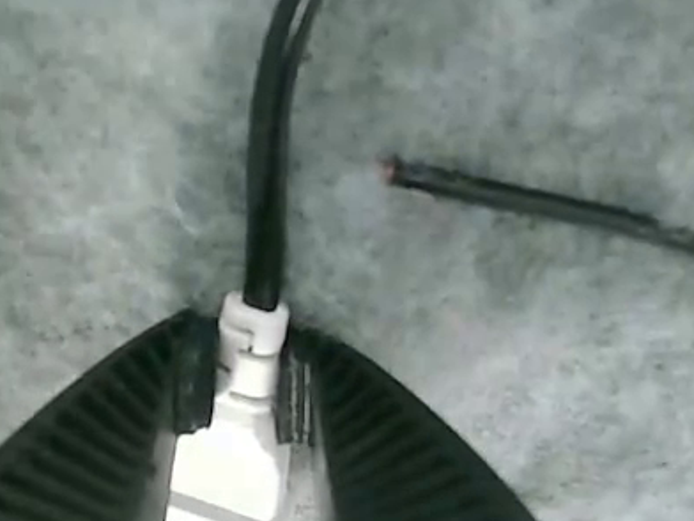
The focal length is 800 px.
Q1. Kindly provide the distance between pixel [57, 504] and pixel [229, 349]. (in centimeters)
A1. 3 centimeters

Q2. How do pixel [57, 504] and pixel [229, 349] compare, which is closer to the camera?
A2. pixel [57, 504]

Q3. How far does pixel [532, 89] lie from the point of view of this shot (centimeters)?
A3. 9 centimeters

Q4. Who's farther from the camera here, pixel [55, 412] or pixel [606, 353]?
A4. pixel [606, 353]

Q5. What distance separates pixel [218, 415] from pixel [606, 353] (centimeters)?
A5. 6 centimeters

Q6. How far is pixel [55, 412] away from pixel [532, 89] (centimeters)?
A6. 7 centimeters

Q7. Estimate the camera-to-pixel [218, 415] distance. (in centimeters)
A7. 12 centimeters

